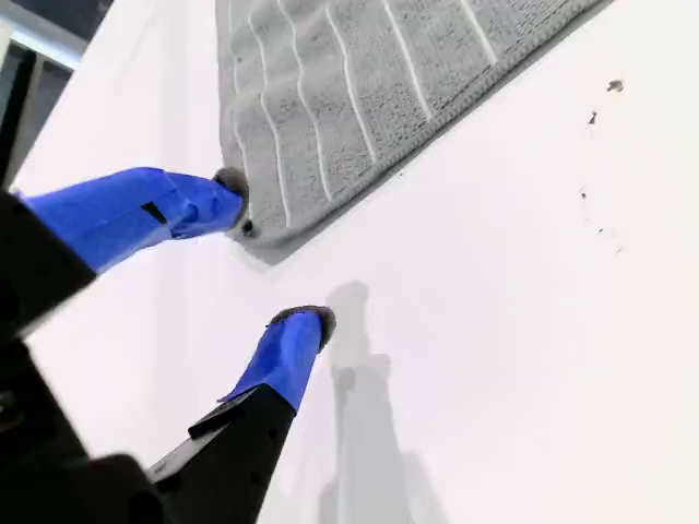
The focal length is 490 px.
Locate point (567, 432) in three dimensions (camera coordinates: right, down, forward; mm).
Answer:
(49, 39, 113)

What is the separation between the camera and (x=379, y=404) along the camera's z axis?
0.153m

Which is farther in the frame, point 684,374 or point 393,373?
point 393,373

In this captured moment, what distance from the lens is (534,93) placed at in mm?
140

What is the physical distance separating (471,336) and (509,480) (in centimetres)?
3.6

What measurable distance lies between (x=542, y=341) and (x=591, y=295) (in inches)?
0.63

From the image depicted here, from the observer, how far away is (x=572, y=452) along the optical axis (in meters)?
0.111

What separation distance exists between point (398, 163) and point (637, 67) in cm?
7.8

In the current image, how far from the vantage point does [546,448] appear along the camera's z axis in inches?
4.54

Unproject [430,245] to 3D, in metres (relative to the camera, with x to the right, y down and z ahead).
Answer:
(0.024, -0.005, 0.152)

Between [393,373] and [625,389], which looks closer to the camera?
[625,389]

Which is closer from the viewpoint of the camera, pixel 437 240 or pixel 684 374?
pixel 684 374

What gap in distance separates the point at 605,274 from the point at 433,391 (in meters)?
0.055

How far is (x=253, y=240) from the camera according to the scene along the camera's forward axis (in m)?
0.225

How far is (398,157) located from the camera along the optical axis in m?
0.173

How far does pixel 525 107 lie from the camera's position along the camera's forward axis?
141mm

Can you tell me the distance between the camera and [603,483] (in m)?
0.106

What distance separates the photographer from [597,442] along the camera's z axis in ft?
0.354

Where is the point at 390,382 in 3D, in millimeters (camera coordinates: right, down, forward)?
(11, 37, 151)

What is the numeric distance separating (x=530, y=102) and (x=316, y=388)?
115 mm

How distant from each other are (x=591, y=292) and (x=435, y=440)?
0.188ft
